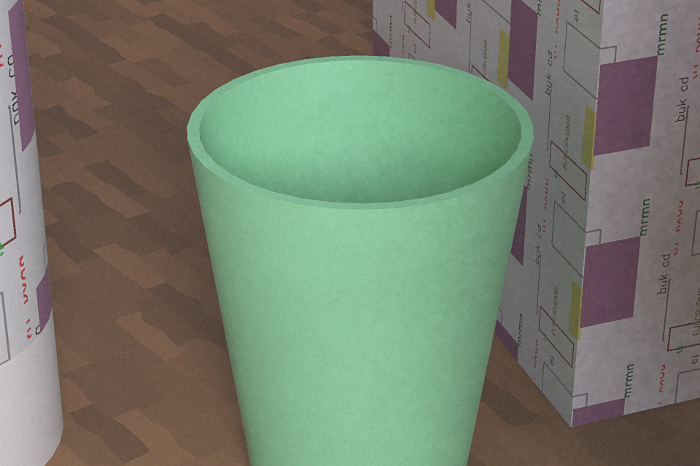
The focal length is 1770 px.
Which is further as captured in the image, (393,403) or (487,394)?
(487,394)

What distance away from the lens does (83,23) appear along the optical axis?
0.748m

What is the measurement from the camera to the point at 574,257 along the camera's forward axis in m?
0.474

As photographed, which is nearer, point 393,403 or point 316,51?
point 393,403

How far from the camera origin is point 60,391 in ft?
1.681

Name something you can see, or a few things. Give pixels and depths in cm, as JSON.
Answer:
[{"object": "cup", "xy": [359, 282], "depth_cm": 41.2}]

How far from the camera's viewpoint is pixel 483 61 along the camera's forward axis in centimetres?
51.0

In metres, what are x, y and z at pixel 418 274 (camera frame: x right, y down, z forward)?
(0.016, 0.010, 0.414)

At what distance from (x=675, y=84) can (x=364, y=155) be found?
86 millimetres

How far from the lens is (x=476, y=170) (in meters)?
0.465

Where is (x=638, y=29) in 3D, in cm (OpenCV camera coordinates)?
(7.2, -5.1, 44.0)

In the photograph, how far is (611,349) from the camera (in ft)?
1.600

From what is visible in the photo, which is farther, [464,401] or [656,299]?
[656,299]

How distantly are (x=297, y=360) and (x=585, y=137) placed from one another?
9.5 cm

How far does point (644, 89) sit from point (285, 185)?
9.9cm

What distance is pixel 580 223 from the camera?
0.467 meters

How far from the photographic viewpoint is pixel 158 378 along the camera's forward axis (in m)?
0.518

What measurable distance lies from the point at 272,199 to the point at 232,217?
0.017 m
